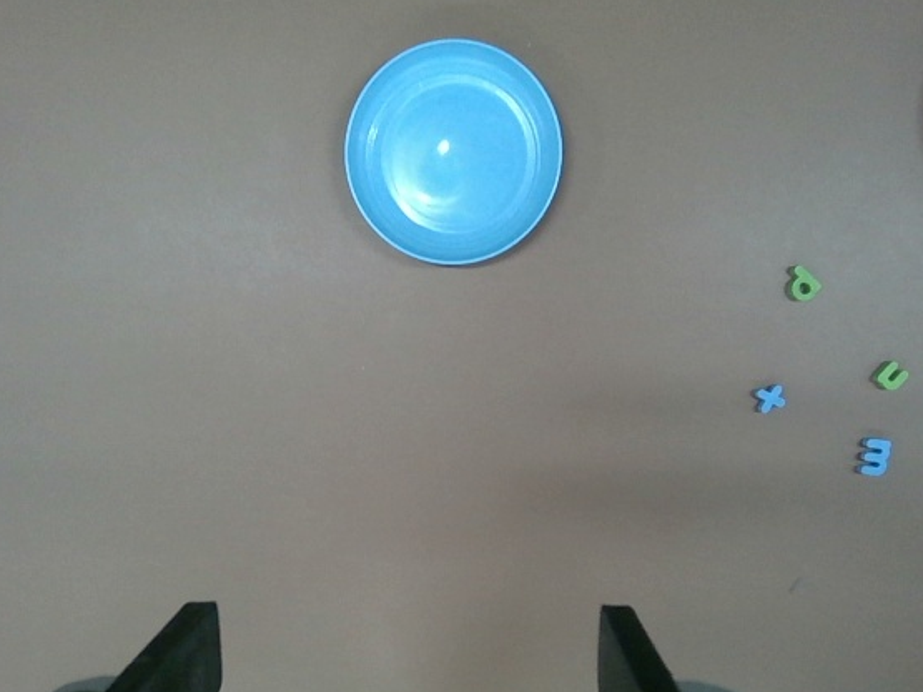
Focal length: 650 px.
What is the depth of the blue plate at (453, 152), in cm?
57.8
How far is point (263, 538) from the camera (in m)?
0.670
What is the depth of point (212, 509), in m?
0.667
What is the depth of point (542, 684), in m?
0.687
